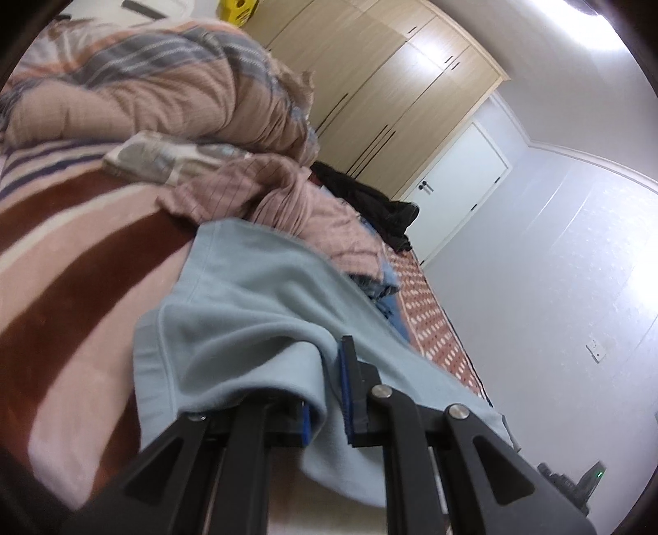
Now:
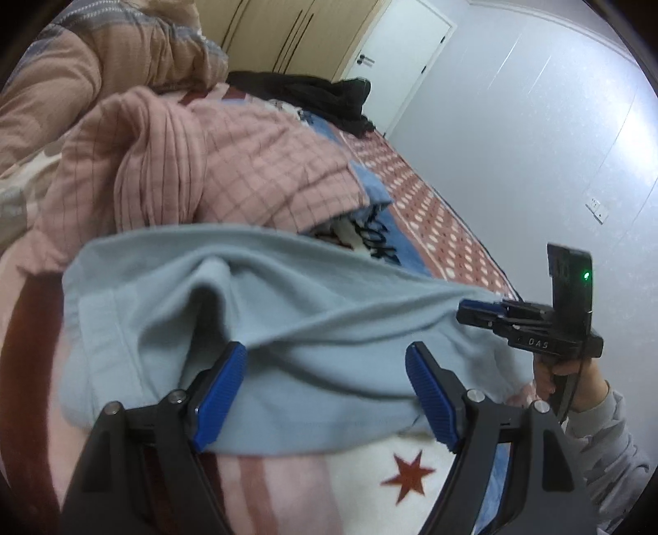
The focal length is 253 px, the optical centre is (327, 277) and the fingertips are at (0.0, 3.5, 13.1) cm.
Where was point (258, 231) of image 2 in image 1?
[326, 259]
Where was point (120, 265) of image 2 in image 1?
[245, 239]
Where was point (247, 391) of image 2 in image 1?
[288, 347]
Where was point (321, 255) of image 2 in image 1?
[349, 291]
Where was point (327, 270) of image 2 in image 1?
[348, 302]
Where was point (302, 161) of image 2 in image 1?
[354, 239]
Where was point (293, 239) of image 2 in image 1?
[336, 273]
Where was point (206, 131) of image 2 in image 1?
[313, 202]
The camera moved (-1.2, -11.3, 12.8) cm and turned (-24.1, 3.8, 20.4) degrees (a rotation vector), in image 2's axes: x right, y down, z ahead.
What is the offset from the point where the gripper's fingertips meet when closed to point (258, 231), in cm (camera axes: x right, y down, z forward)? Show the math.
Same point in image 1: (326, 259)
Lens distortion: small
Without the rotation = (326, 259) rotated by (24.1, -3.8, -20.4) degrees = (280, 149)
Shift in y = 149 - 231 = -82 px
Pixels from centre = 149 - 277 = -128 px
Depth = (focal length * move down - pixels from centre * move ahead) / shift = (253 * (-11.3) - (-128) * 12.8) / (-82) = (-2858.9 - (-1638.4)) / (-82) = -1220.5 / (-82) = 14.9 cm
Right of the camera ~ -4.2 cm
Down from the camera ~ -2.8 cm
Offset = (right, down, depth) - fingertips = (-4.2, -2.8, 14.9) - (0.0, 3.5, 13.1) = (-4.2, -6.3, 1.8) cm
Between the fingers? no
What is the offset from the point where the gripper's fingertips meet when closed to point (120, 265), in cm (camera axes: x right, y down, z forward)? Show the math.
Same point in image 1: (245, 239)
Lens distortion: noticeable, but triangulation still works here
Without the rotation = (245, 239) rotated by (24.1, -3.8, -20.4) degrees = (182, 158)
Shift in y = 158 - 265 = -107 px
Pixels from centre = 158 - 277 = -119 px
Depth = (focal length * move down - pixels from centre * move ahead) / shift = (253 * (-11.3) - (-119) * 12.8) / (-107) = (-2858.9 - (-1523.2)) / (-107) = -1335.7 / (-107) = 12.5 cm
Right of the camera ~ -13.7 cm
Down from the camera ~ -0.8 cm
Offset = (right, down, depth) - fingertips = (-13.7, -0.8, 12.5) - (0.0, 3.5, 13.1) = (-13.7, -4.3, -0.6) cm
Between the fingers? no
